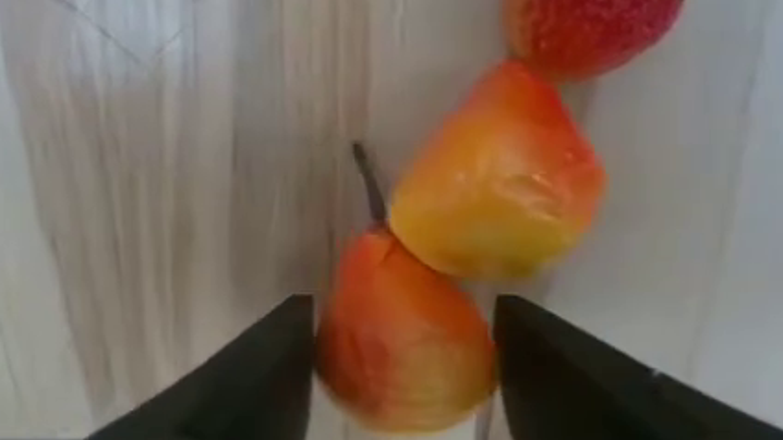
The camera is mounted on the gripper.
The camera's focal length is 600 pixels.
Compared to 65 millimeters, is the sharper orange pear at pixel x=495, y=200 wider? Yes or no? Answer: no
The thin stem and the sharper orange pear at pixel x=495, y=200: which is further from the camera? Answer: the thin stem
